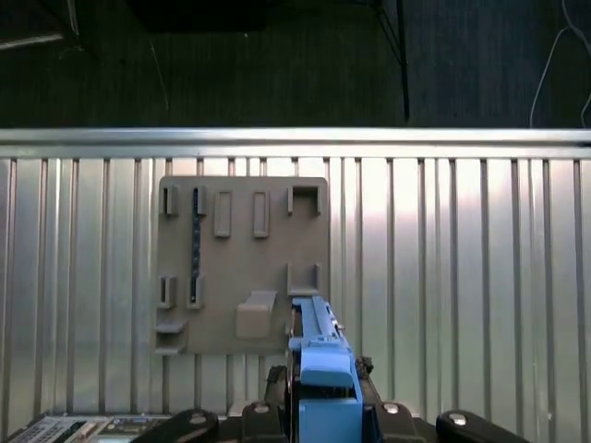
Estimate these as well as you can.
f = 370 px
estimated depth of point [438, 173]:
17.8 inches
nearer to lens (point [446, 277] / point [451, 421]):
Point [451, 421]
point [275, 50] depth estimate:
48.4 inches
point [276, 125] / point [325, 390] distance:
45.6 inches
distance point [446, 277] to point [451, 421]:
14.7 inches
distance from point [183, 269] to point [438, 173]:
13.1 inches
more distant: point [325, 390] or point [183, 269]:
Point [183, 269]
